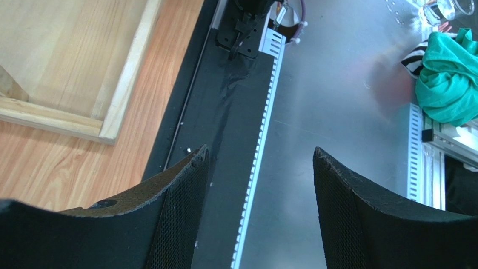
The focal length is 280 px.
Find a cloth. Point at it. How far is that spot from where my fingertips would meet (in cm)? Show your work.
Where the fingertips would meet: pixel (260, 153), depth: about 14.9 cm
Cloth: pixel (461, 82), depth: about 54.7 cm
Ahead = object depth - fingertip depth = 54.7 - 14.9 = 39.8 cm
Right of the fingertips: about 39.9 cm
Down from the fingertips: about -9.1 cm
Straight-line distance = sqrt(ahead^2 + right^2 + down^2) = sqrt(39.8^2 + 39.9^2 + (-9.1)^2) = 57.1 cm
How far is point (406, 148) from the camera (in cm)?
58.1
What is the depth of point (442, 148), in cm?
61.8
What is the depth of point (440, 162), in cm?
62.6
